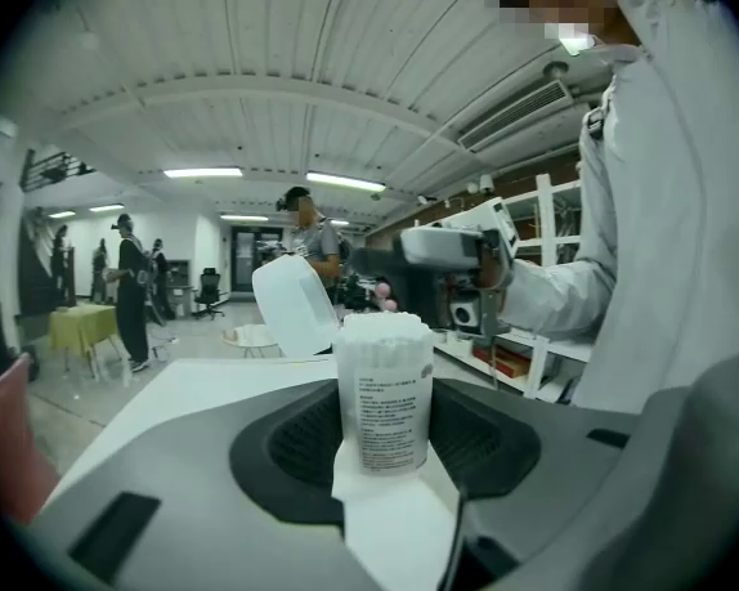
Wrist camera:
the spot at (456, 358) camera range: 2.62 metres
the spot at (457, 343) z-depth: 2.38 metres
depth of the spot at (413, 215): 4.53 metres
depth at the spot at (527, 232): 1.98 metres
camera-to-spot at (286, 111) distance: 1.67 metres
the spot at (290, 165) camera distance: 2.97 metres
camera range to the spot at (529, 186): 1.84 metres
range the spot at (413, 215) to the spot at (457, 343): 3.39 metres
